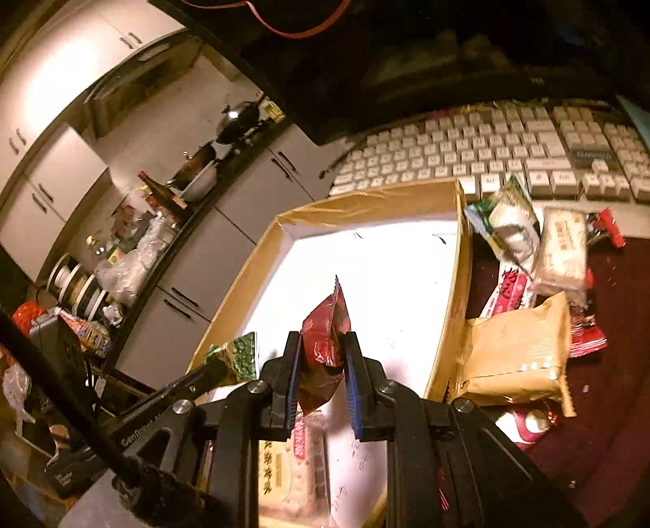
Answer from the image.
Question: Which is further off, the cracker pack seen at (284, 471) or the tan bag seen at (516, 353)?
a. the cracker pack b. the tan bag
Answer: a

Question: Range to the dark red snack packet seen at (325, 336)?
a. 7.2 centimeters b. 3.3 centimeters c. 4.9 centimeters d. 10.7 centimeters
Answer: d

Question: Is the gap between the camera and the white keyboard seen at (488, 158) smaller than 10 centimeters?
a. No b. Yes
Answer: a

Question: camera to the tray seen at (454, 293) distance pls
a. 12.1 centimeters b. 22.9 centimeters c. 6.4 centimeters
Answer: a

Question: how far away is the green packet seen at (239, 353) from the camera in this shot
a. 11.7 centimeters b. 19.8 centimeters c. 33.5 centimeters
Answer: b

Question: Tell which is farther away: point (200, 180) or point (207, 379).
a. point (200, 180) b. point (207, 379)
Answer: a

